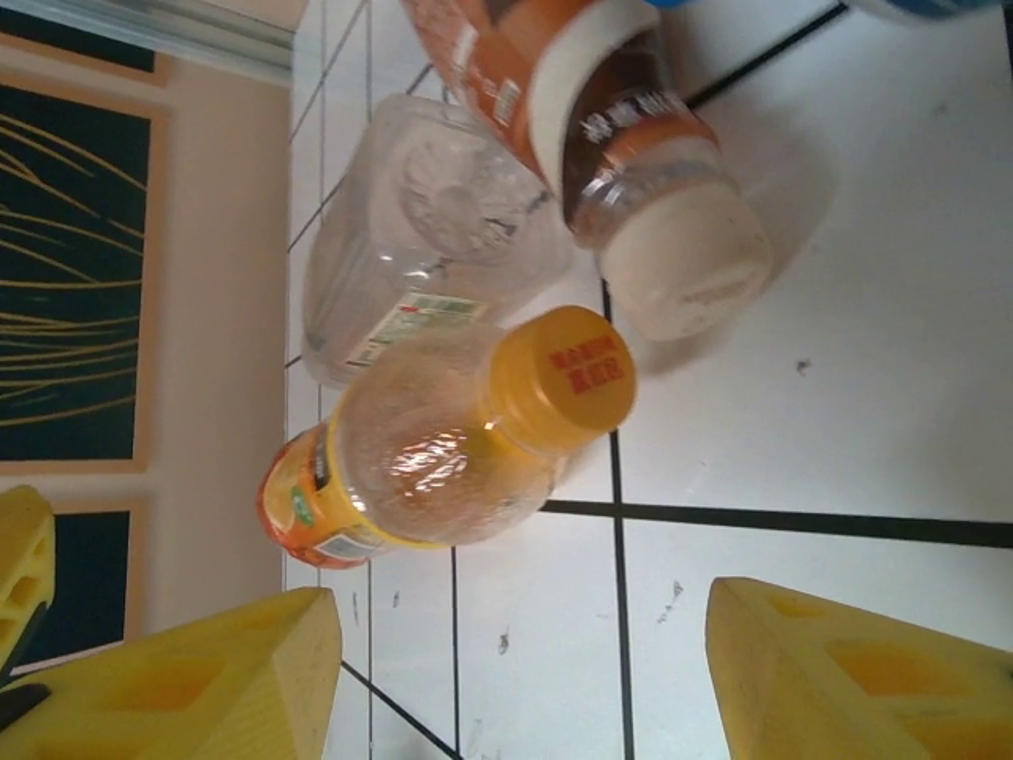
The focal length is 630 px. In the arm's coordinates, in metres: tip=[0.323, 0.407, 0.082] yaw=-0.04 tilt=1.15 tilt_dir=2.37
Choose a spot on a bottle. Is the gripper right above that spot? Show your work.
Bottle: pixel (445, 444)
Where the gripper would land: (796, 584)
Error right in the image ≈ -0.055 m
Error up in the image ≈ 0.032 m
Image right, in the arm's axes = (cos(yaw), sin(yaw)) = (cos(-0.04), sin(-0.04)) = (0.999, -0.040)
Image up, in the arm's axes = (-sin(yaw), cos(yaw)) = (0.040, 0.999)
Move = error right · image right + error up · image up = -0.055 · (0.999, -0.040) + 0.032 · (0.040, 0.999) = (-0.054, 0.034) m
Target = tip + move = (0.323, 0.407) + (-0.054, 0.034) = (0.269, 0.441) m
Distance to move = √((-0.054)² + 0.034²) = 0.064 m
Lined up (within 0.02 m)? 0.064 ≥ 0.02, so no
